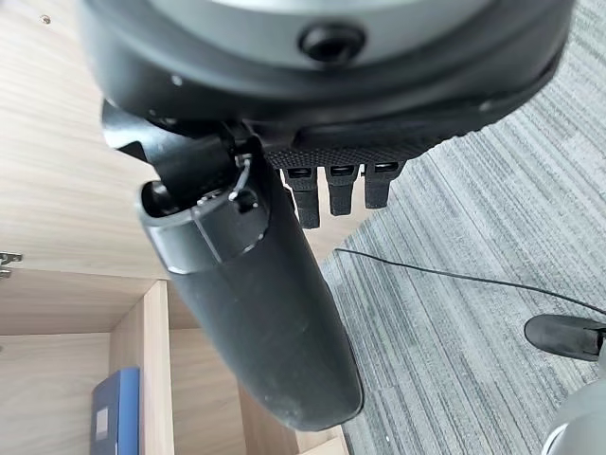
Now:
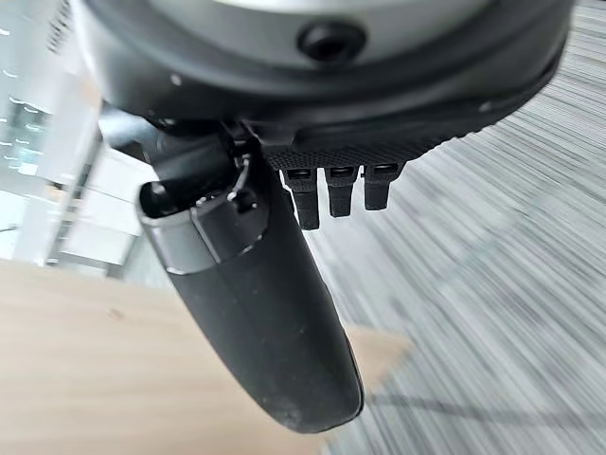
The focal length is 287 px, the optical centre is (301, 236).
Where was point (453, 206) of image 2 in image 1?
hidden
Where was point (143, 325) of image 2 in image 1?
hidden
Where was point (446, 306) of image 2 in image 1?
[428, 167]
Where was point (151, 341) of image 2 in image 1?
hidden
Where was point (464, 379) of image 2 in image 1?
[430, 225]
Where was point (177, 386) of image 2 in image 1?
hidden
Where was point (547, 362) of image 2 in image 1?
[503, 207]
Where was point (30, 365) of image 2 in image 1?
[67, 114]
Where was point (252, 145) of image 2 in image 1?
on the gripper
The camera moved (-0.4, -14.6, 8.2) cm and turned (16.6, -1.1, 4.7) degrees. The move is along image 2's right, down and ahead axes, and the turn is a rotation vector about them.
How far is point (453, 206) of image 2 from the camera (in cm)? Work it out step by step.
Match in image 1: hidden, so can't triangulate
Depth ≈ 72.2 cm
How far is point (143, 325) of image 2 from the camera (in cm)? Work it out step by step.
Match in image 1: hidden, so can't triangulate
Depth ≈ 31.9 cm
